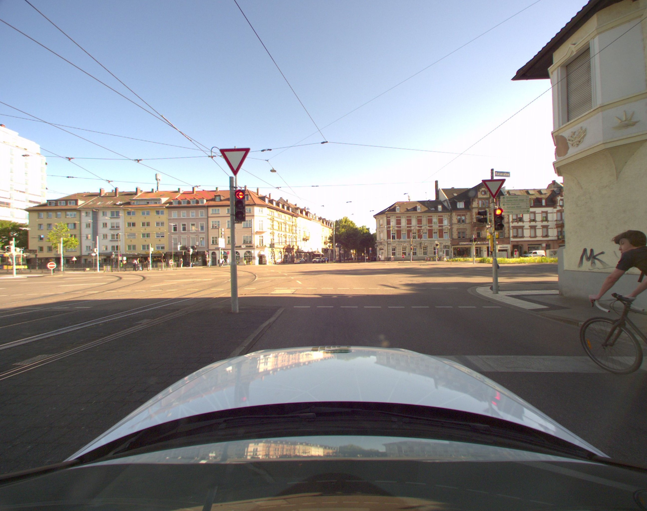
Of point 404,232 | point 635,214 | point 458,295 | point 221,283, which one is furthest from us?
point 404,232

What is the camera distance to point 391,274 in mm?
17625

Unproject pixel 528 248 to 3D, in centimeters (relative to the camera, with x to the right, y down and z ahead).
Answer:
(4715, -126, 5684)

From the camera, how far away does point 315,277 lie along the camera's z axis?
625 inches

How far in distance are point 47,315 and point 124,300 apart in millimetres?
2188

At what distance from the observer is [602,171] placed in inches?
250

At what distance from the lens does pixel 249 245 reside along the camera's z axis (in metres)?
58.0

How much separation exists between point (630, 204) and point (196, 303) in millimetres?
11804

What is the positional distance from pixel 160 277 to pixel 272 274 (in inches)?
359

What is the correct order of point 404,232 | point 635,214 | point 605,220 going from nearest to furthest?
point 635,214 → point 605,220 → point 404,232

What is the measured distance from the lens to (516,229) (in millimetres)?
57191

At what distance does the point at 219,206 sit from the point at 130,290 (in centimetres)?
5131

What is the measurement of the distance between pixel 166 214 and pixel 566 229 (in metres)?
69.5

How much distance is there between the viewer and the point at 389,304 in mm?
7348

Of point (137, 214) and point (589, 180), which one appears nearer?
point (589, 180)

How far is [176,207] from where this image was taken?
191 feet

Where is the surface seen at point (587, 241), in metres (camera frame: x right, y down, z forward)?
(7.37, -0.34, 6.87)

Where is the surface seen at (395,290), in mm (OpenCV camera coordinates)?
(2813, 1479, 10050)

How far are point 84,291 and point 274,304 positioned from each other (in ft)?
34.6

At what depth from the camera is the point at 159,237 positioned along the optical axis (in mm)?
58590

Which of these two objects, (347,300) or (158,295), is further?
(158,295)

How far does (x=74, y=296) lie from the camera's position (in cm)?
979

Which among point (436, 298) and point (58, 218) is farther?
point (58, 218)
